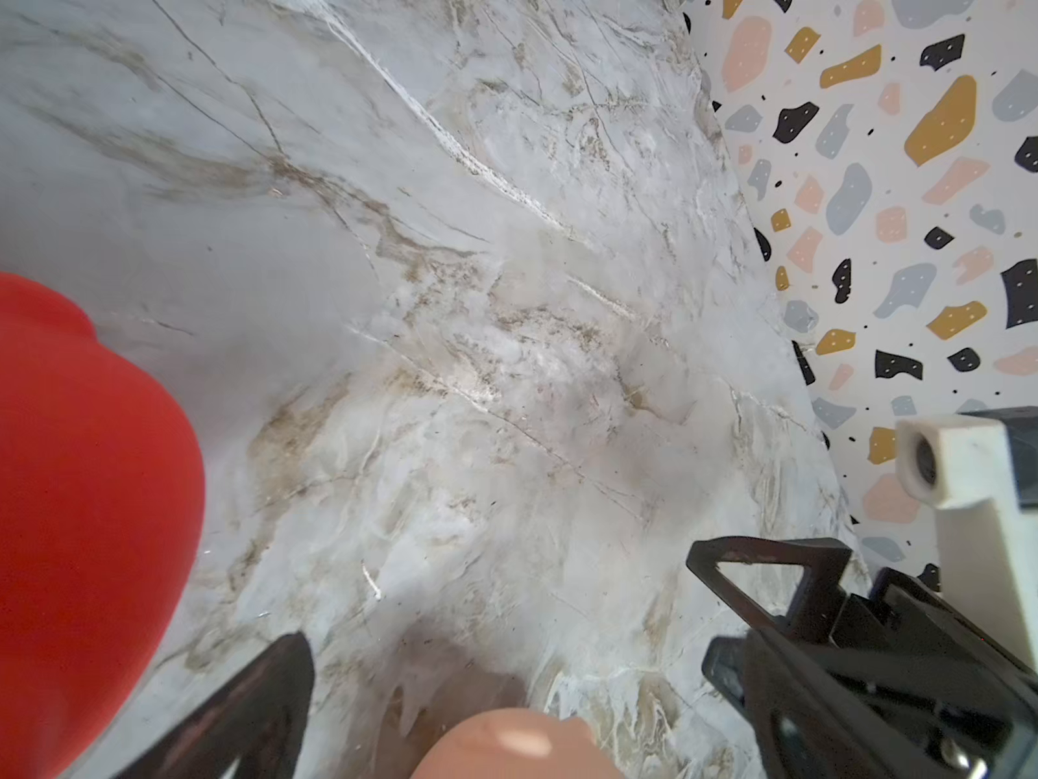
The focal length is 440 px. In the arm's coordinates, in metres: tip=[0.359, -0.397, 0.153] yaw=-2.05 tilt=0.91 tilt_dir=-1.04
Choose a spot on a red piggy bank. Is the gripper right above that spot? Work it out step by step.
Red piggy bank: at (34, 505)
Spot straight below the gripper: (363, 589)
Error right in the picture ≈ -0.090 m
Error up in the picture ≈ 0.029 m
Picture right, in the arm's axes = (cos(yaw), sin(yaw)) = (cos(-2.05), sin(-2.05)) = (-0.461, -0.887)
Picture up, in the arm's axes = (-sin(yaw), cos(yaw)) = (0.887, -0.461)
Move = error right × picture right + error up × picture up = -0.090 × (-0.461, -0.887) + 0.029 × (0.887, -0.461) = (0.067, 0.066) m
New position = tip + move = (0.359, -0.397) + (0.067, 0.066) = (0.426, -0.331) m
Length of the move = √(0.067² + 0.066²) = 0.094 m
Lined up (within 0.02 m)? 0.094 ≥ 0.02, so no
